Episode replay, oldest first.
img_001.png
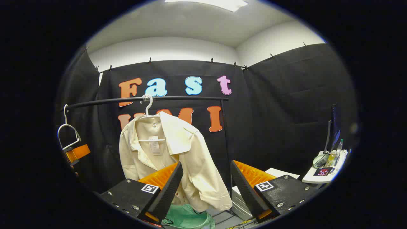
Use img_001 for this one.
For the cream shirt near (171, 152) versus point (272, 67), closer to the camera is the cream shirt near (171, 152).
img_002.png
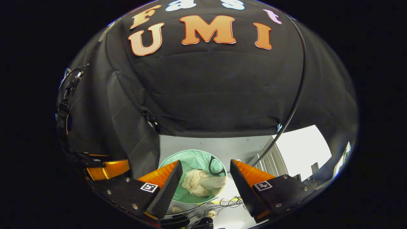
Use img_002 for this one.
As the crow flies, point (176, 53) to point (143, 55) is 26.5 cm.
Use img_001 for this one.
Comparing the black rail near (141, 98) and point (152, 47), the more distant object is point (152, 47).
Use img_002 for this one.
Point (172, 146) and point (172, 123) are 34.6 cm apart.
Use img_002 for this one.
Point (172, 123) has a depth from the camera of 105.5 cm.
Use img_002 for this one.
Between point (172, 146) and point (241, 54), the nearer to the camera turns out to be point (241, 54).
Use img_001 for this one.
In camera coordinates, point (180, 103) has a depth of 102.8 cm.
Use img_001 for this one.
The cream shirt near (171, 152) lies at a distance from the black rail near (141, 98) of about 26.2 cm.
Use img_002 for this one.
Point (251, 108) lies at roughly 91.3 cm from the camera.
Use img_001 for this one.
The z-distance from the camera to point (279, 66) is 91.9 cm.
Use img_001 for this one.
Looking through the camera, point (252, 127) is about 138.3 cm away.
